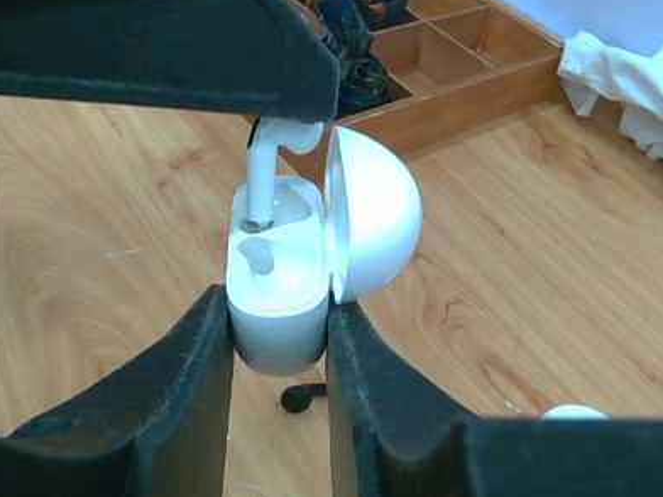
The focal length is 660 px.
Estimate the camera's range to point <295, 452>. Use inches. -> 12.6 inches.
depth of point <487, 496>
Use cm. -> Roughly 3.5 centimetres.
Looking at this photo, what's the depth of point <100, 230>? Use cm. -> It's about 40.0 centimetres away.
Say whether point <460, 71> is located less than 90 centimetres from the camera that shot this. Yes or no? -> Yes
